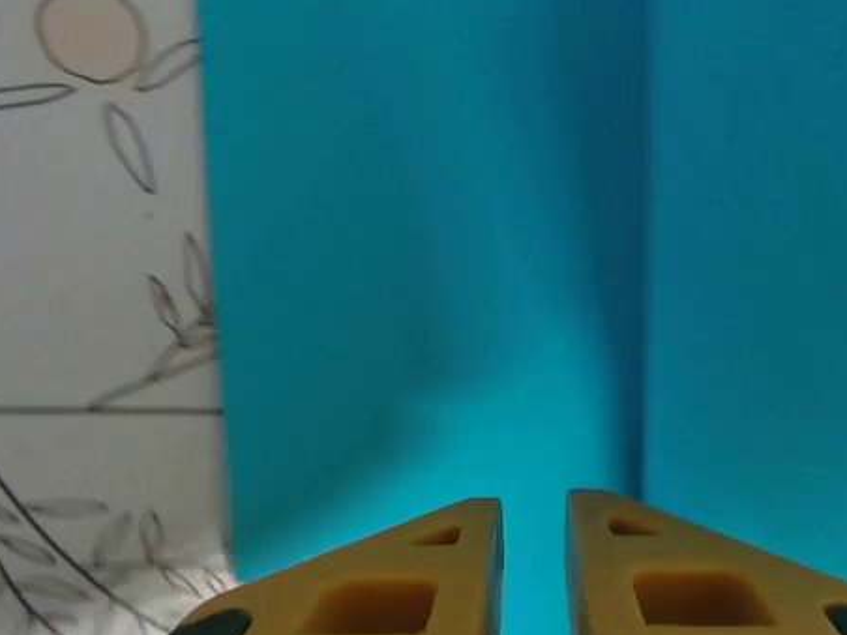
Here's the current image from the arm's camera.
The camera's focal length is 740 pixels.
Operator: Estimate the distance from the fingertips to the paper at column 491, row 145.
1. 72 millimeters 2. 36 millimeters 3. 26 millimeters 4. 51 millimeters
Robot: 4. 51 millimeters
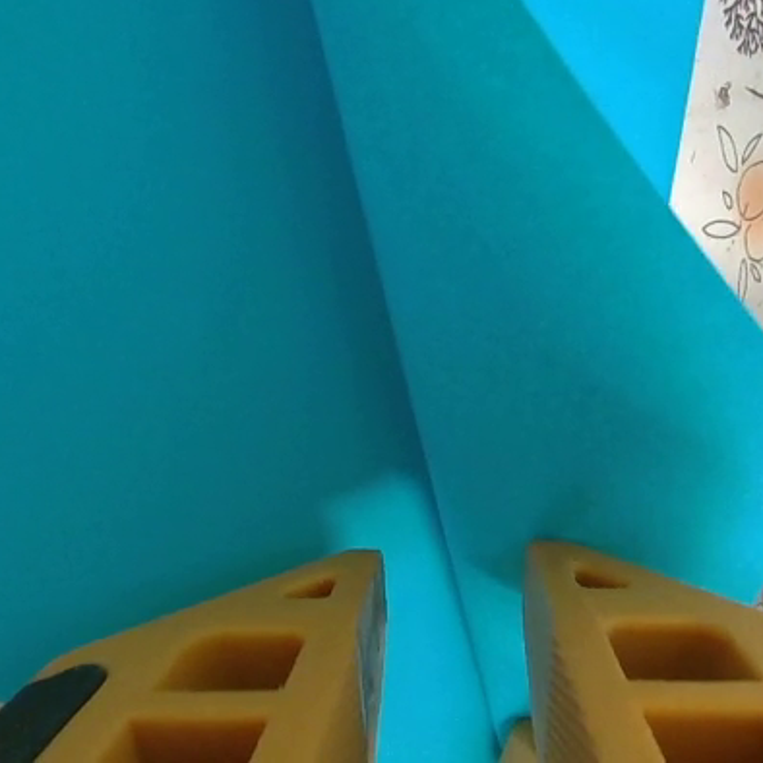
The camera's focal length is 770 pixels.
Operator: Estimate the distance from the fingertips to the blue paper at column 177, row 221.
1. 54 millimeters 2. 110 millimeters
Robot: 1. 54 millimeters
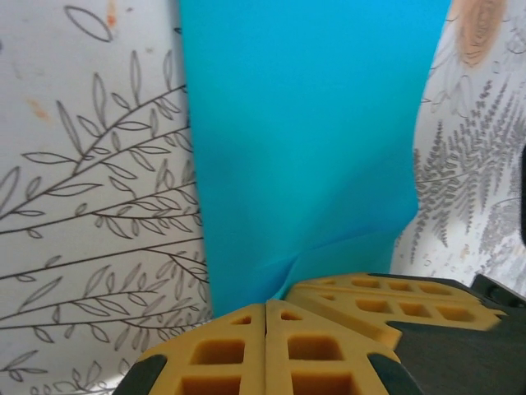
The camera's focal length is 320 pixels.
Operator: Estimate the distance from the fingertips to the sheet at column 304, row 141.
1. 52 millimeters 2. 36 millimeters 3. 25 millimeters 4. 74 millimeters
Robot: 1. 52 millimeters
